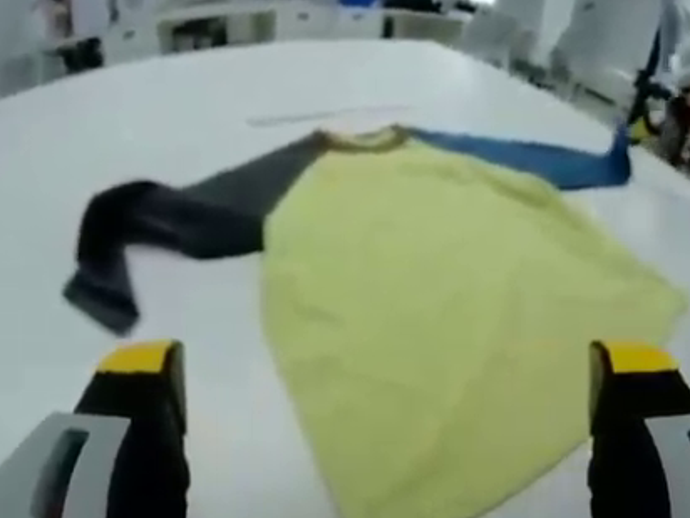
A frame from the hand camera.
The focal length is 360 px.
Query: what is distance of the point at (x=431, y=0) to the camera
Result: 219.0 cm.
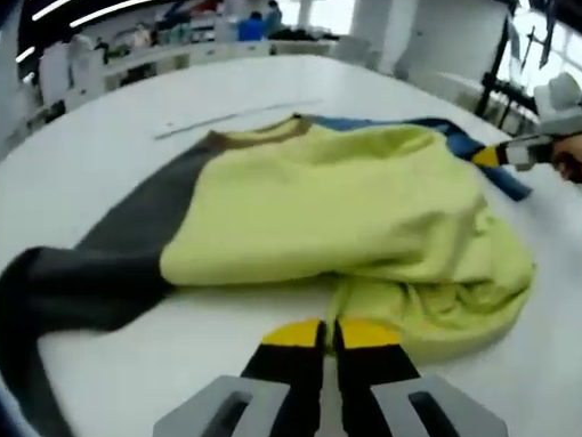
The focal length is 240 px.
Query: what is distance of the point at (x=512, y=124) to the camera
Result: 126.8 cm.
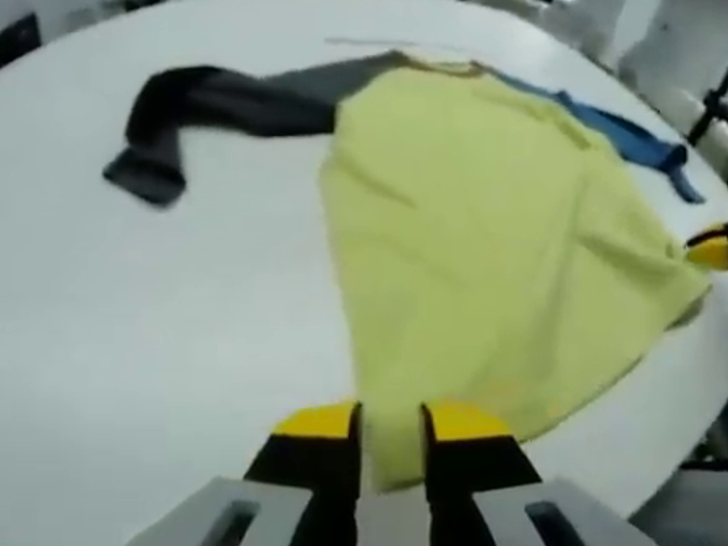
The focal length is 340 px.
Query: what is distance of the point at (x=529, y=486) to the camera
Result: 5.8 cm.
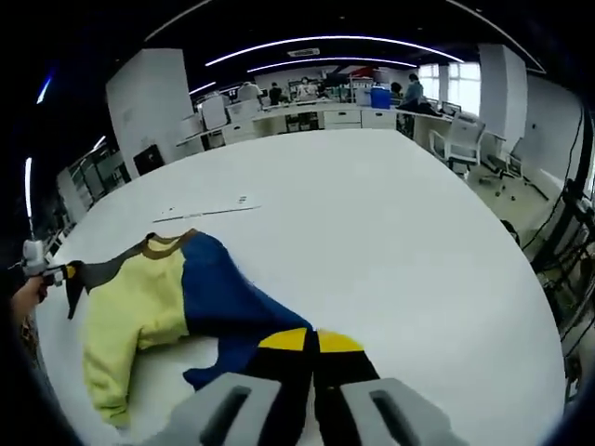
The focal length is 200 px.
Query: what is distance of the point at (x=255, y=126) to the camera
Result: 185.7 cm.
